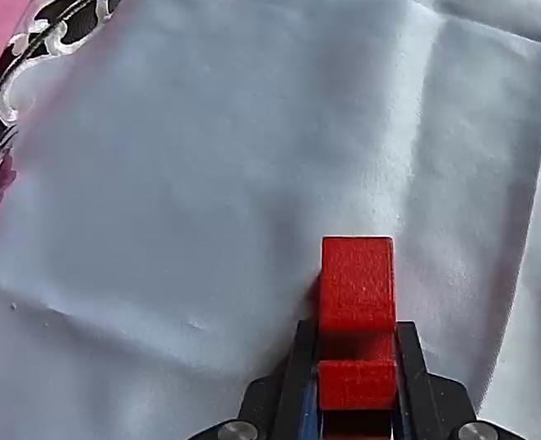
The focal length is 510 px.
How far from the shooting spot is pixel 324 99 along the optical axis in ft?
0.522

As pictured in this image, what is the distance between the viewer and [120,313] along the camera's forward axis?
14.1cm

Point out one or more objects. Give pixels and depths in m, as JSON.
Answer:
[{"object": "embroidered tablecloth", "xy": [274, 39], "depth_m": 0.173}, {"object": "red block", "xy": [356, 328], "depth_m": 0.101}]

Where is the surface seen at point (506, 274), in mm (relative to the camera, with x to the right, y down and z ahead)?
(63, 15, 126)

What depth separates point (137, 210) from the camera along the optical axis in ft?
0.508

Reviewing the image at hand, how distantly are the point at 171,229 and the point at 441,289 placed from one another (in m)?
0.079

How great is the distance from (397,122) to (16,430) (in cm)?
15.3

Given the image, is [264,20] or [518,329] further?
[264,20]

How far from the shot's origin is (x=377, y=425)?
0.103 metres

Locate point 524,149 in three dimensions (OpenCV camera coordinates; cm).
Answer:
(7.7, -2.2, 13.9)

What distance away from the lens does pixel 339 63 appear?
0.539 ft

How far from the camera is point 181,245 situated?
147 mm

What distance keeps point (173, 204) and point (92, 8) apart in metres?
0.125

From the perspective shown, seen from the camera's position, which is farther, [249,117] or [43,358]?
[249,117]

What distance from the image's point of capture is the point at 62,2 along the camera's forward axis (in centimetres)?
21.7

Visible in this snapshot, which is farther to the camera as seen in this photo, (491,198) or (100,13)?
(100,13)

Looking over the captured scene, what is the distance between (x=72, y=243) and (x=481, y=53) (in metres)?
0.151

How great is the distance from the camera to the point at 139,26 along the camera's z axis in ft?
0.625
